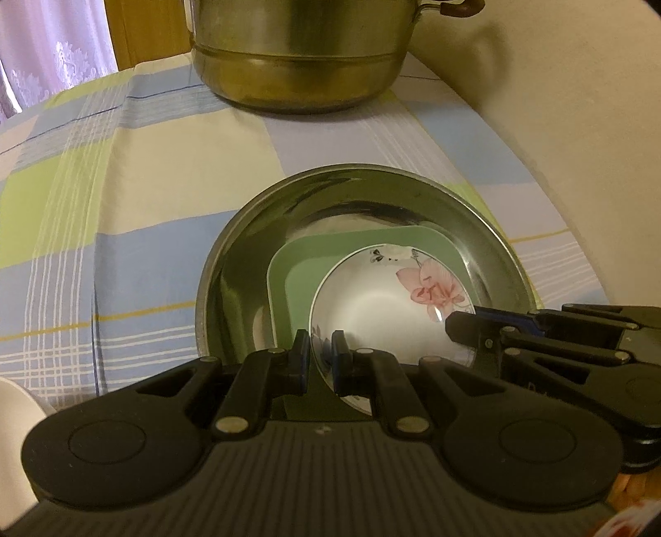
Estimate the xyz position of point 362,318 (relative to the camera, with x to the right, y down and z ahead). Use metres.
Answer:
(0.024, 0.034, 0.182)

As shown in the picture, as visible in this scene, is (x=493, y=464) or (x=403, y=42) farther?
(x=403, y=42)

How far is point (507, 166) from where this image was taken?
0.307m

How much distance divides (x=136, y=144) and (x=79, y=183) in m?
0.073

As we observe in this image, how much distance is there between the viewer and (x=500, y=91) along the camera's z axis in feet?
1.051

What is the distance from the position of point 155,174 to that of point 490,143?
1.239 ft

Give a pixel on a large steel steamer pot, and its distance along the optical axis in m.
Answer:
[302,54], 0.225 m

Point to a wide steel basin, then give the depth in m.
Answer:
(355, 198), 0.214 m

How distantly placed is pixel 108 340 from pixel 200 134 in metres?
0.210

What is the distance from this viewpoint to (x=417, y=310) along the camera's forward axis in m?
0.186

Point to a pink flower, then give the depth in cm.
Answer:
(434, 285), 18.5 cm

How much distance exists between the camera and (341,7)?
189mm

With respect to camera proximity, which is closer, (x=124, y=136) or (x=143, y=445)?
(x=143, y=445)

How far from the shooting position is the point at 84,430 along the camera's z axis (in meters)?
0.045

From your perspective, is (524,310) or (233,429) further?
(524,310)

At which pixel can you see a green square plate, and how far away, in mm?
[298,264], 204 mm

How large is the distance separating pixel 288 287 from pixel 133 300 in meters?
0.110

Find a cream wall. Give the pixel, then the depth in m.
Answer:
[558, 103], 0.243 m

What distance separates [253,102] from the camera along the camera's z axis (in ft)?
0.899

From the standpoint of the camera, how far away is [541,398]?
5.8 centimetres

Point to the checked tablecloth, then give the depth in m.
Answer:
(124, 207), 0.221 m

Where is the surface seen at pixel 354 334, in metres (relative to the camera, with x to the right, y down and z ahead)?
(0.019, 0.042, 0.177)

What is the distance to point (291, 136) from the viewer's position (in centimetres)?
28.1
